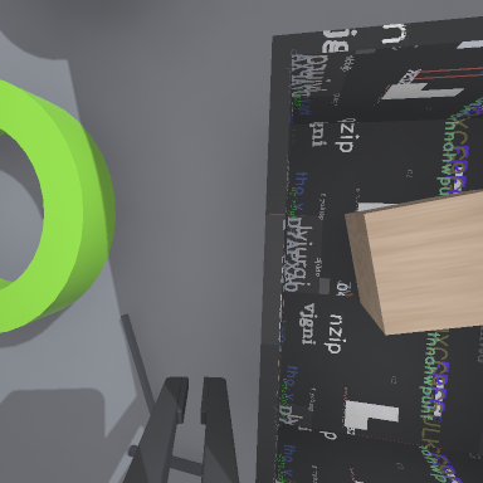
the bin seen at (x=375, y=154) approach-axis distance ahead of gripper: 3.2 cm
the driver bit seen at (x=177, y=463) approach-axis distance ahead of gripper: 1.8 cm
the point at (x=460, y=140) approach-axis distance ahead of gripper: 2.7 cm
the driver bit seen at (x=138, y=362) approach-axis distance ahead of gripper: 3.2 cm
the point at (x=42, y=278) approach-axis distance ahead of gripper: 2.8 cm
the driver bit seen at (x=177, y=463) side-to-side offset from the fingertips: left: 1.2 cm
